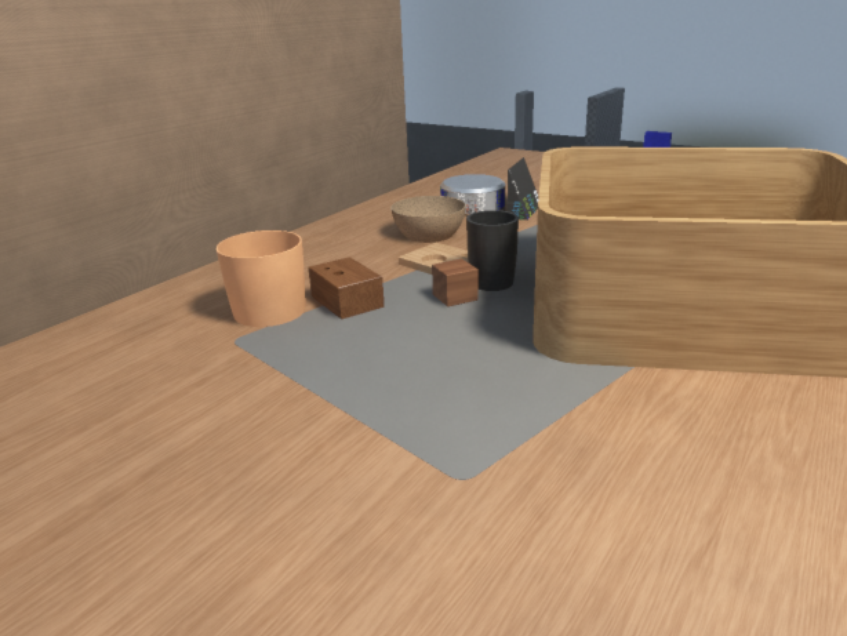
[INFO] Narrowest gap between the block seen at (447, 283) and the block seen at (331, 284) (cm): 5.0
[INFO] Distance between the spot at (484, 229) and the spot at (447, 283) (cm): 6.1
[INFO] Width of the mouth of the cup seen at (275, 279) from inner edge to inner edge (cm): 7.0
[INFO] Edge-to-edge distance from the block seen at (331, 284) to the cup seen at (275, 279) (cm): 1.0
